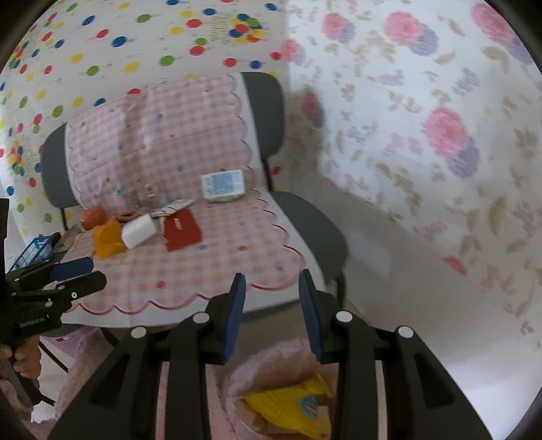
Compared with the spot at (336, 145), is the spot at (275, 85) closer to the camera? Yes.
Given 0.2 m, is the spot at (411, 132) nearer the camera than that? No.
Am I right that the spot at (256, 243) is closer to the camera than the spot at (359, 107), or not? Yes.
The spot at (317, 181) and the spot at (266, 263): which is further from the camera? The spot at (317, 181).
Judging from the image, how far is the spot at (317, 181) from the spot at (411, 132)? 0.432 m.
what is distance between the spot at (256, 243) and the spot at (275, 85) 0.446 m.
